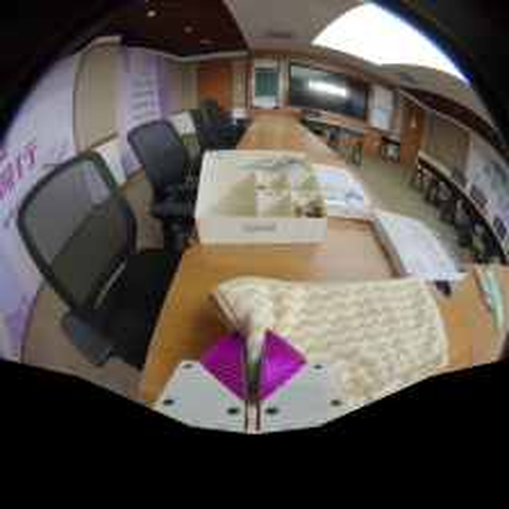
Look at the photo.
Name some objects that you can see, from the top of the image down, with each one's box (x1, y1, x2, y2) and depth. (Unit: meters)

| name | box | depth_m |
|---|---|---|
| black mesh office chair | [202, 98, 241, 145] | 1.946 |
| black mesh office chair | [220, 105, 250, 132] | 2.132 |
| black mesh office chair | [302, 107, 325, 136] | 3.530 |
| black mesh office chair | [191, 109, 234, 177] | 1.433 |
| black mesh office chair | [127, 118, 198, 245] | 0.912 |
| white storage box | [195, 150, 327, 245] | 0.364 |
| white paper booklet | [314, 164, 373, 220] | 0.417 |

